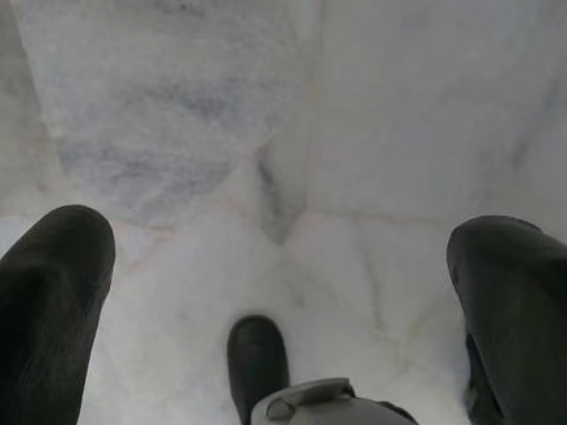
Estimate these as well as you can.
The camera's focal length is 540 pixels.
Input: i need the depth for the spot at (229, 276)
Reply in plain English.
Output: The spot at (229, 276) sits about 24.9 in away.
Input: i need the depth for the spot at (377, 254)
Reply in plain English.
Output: The spot at (377, 254) sits about 25.8 in away.
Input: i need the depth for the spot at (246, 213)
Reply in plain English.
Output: The spot at (246, 213) sits about 25.0 in away.
